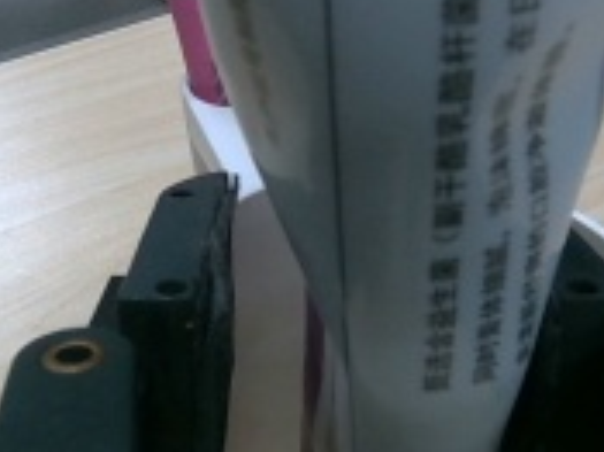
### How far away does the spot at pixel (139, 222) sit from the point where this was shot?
260 mm

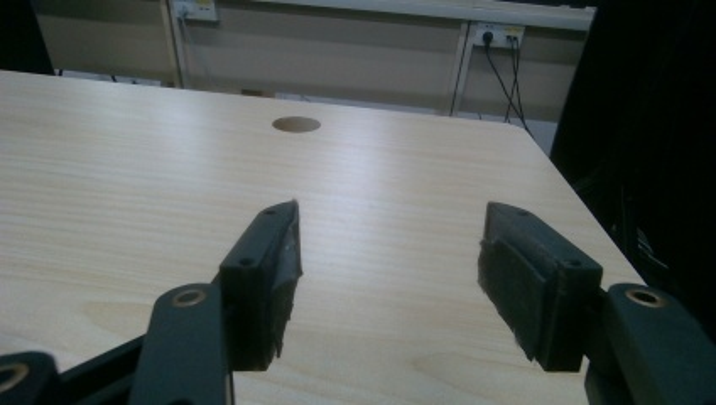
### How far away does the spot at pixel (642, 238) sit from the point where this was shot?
1082 mm

